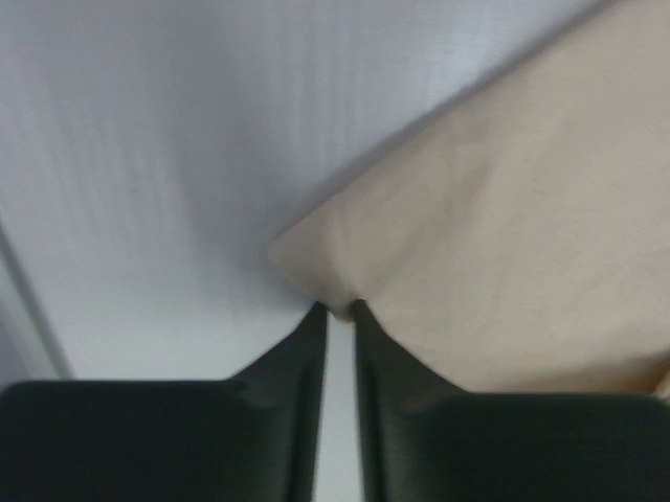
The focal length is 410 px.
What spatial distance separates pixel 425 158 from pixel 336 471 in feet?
0.632

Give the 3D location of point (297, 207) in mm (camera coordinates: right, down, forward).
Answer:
(-13, -14, 124)

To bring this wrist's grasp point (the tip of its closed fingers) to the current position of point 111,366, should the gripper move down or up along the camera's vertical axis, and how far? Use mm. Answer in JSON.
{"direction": "down", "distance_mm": 23}

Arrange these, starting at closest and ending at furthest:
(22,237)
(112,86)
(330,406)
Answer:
(112,86) → (22,237) → (330,406)

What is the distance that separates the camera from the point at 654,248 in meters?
0.157

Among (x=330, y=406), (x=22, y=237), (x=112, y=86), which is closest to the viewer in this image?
(x=112, y=86)

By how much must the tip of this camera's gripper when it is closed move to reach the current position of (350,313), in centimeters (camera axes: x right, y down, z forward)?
(0.4, 0.2, 0.3)

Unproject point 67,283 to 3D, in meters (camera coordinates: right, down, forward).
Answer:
(-0.087, 0.010, 0.128)

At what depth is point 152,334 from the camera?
147 mm

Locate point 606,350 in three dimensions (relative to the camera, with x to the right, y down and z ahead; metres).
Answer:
(0.129, 0.047, 0.197)

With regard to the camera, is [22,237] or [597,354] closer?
[22,237]

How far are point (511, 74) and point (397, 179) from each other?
0.135 ft

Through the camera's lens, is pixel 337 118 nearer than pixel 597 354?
Yes

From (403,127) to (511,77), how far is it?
0.031m

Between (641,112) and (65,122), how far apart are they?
16.0 cm

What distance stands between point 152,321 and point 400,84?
0.371 ft

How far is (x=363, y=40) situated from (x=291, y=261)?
0.069m

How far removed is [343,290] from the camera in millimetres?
144

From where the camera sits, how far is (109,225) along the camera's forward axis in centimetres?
11.8

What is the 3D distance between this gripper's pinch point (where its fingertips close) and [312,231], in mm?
35

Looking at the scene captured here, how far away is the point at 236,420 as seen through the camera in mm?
39

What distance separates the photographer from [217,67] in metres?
0.097

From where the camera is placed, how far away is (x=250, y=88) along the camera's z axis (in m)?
0.101

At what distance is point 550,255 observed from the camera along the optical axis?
151mm

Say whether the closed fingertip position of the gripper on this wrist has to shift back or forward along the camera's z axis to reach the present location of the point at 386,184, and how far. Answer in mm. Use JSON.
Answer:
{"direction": "back", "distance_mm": 26}

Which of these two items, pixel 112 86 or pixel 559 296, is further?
pixel 559 296

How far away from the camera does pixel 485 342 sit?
0.583 feet
